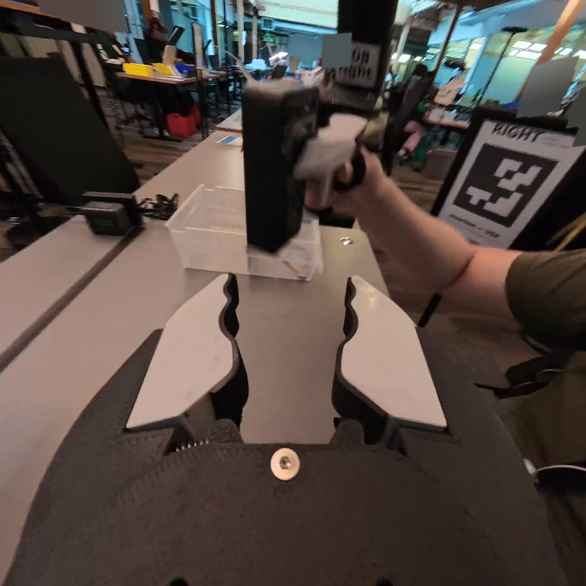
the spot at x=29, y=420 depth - 28.2 centimetres.
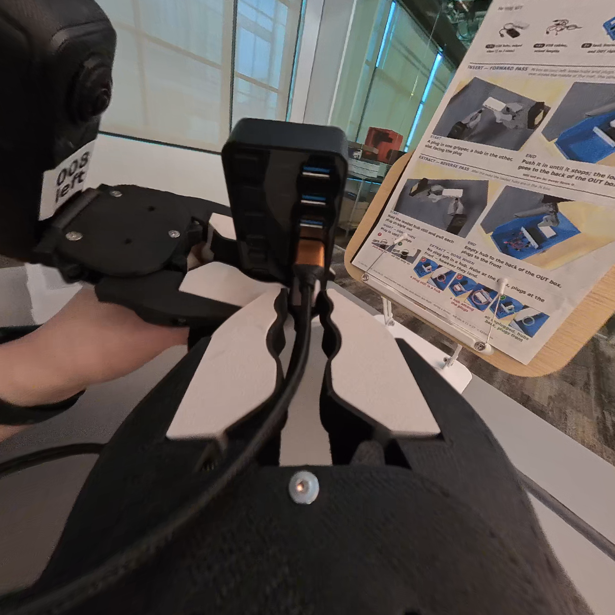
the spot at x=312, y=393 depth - 38.4 centimetres.
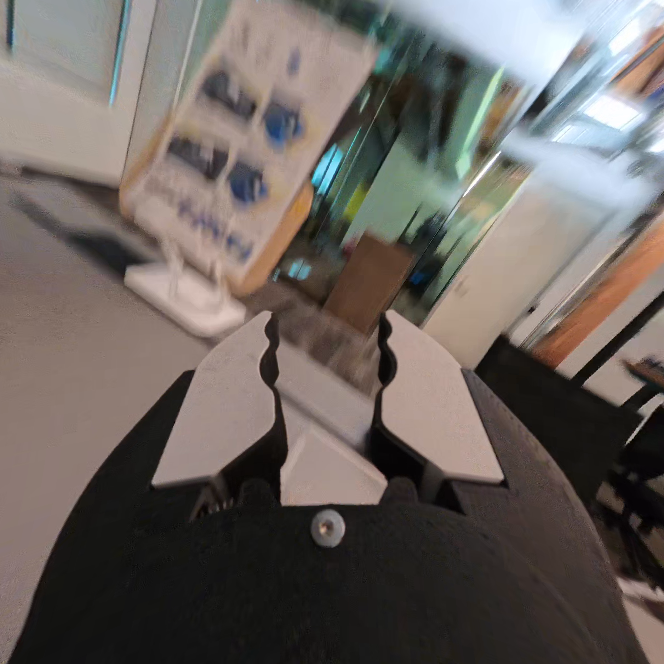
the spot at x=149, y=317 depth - 53.2 centimetres.
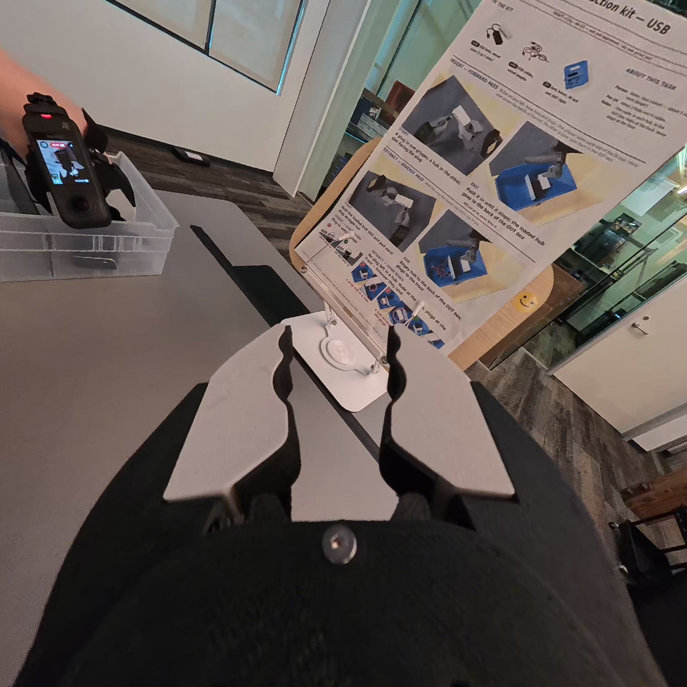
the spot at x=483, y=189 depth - 35.6 centimetres.
